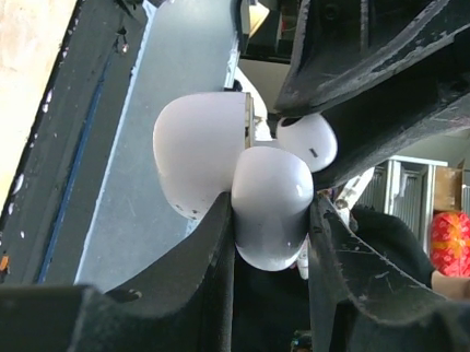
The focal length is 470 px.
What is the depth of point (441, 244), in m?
3.559
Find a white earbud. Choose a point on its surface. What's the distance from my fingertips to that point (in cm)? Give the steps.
Where the fingertips would meet: pixel (274, 206), depth ≈ 14.9 cm
White earbud: pixel (306, 138), depth ≈ 13.2 cm
Forward = object depth - fingertip depth = 13.2 - 14.9 = -1.7 cm
Right of the fingertips ≈ 0.9 cm
Down from the fingertips ≈ -2.1 cm
Total distance = sqrt(forward^2 + right^2 + down^2) = sqrt((-1.7)^2 + 0.9^2 + (-2.1)^2) = 2.8 cm
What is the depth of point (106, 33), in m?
0.421
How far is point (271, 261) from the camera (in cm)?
13.2
